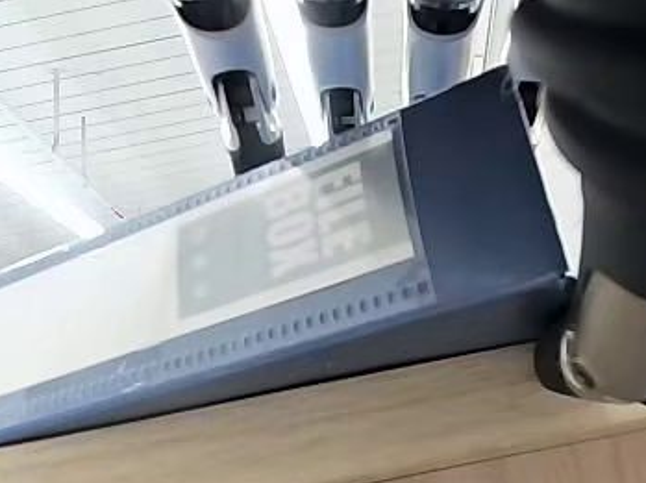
The z-distance from the camera to the spot at x=361, y=260 is 10cm.
Of the spot at x=561, y=341 and the spot at x=450, y=0, the lower depth value goes to the spot at x=561, y=341.
Checking the spot at x=500, y=278 against the spot at x=41, y=350, the one with less depth is the spot at x=500, y=278.
Along the camera's viewing axis, the spot at x=4, y=417 is 12cm out.
The distance between the camera and the spot at x=469, y=82 comes out to 11cm.
From the spot at x=450, y=0 to the spot at x=41, y=350 it is 11cm.
